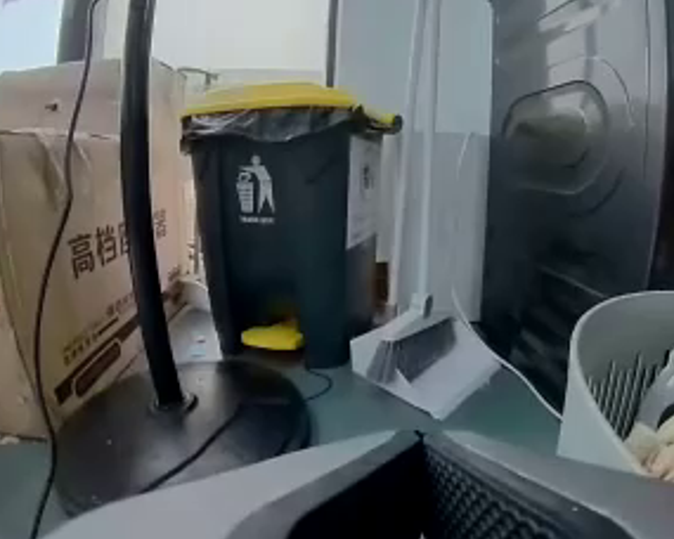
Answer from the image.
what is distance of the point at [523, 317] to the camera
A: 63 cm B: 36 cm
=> A
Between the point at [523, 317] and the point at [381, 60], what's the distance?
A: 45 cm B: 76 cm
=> B
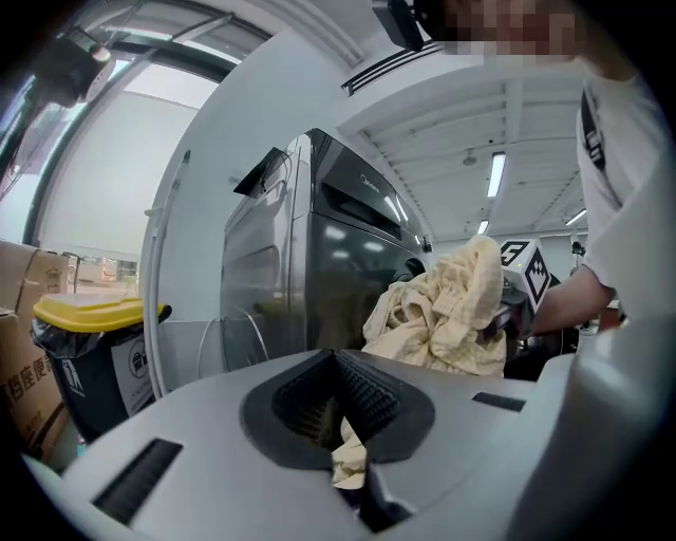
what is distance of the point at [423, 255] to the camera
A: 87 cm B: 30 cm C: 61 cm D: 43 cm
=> D
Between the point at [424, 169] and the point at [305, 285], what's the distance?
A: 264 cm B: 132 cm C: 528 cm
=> A
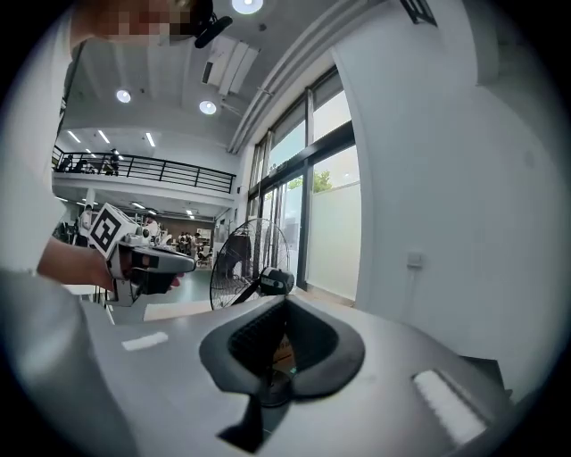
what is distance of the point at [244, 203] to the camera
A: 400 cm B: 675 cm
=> A
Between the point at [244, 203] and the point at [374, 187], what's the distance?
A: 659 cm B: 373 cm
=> B
